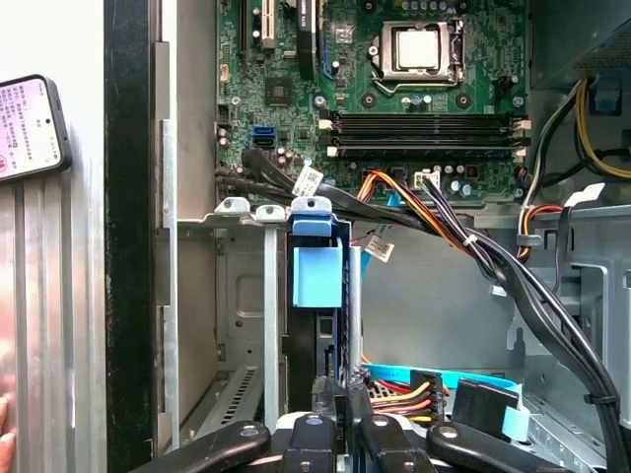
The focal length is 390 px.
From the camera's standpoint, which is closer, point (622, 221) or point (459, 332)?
point (622, 221)

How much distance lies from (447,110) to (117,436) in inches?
11.76

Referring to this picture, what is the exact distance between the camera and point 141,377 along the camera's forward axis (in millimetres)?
152

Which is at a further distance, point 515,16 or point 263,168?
point 515,16

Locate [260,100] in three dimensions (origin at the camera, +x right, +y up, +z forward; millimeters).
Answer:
(-43, 111, 307)

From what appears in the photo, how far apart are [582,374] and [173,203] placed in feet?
0.711

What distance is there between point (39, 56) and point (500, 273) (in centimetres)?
39.7

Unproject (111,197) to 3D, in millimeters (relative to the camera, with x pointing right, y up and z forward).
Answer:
(-79, 17, 151)

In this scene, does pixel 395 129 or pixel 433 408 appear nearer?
pixel 433 408

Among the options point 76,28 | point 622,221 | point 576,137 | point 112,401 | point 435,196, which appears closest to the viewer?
point 112,401

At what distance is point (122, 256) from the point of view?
151 millimetres

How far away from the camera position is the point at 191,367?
0.796 ft

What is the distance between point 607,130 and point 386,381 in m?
0.281

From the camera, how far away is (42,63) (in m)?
0.323

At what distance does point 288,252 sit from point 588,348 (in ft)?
0.550

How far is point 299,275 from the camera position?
16.8 centimetres

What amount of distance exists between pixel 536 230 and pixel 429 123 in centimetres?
11.2

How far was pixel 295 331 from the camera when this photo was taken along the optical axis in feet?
0.568

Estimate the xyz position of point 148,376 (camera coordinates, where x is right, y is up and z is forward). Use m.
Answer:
(-0.066, -0.054, 0.153)

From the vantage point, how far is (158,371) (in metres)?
0.157

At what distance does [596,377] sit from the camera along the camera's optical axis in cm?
19.6

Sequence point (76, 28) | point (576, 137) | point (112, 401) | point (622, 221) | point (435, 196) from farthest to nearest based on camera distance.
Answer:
point (76, 28), point (576, 137), point (435, 196), point (622, 221), point (112, 401)

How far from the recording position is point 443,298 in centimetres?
32.8
